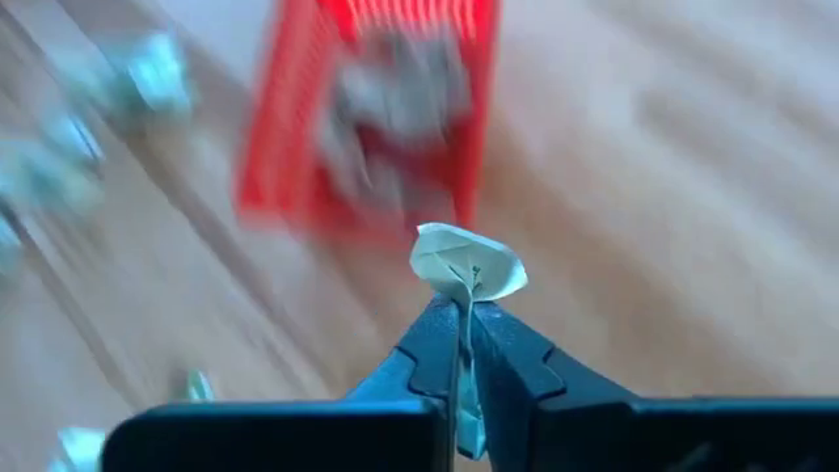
**State the distance between the gripper fingertips and the basket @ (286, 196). Reply in plain English.**
The distance from the fingertips to the basket is 0.149 m.

